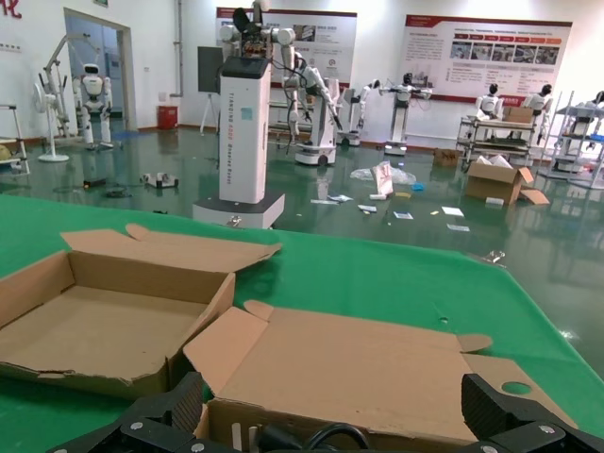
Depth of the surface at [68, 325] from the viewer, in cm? The surface at [68, 325] sits about 44.3 cm away.
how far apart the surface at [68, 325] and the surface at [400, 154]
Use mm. Approximately 6613 mm.
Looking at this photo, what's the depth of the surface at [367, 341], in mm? About 434 mm from the camera.
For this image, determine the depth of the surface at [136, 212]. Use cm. 83.4 cm.
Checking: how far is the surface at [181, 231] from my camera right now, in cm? Somewhere near 75.4 cm.
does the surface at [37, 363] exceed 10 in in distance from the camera Yes
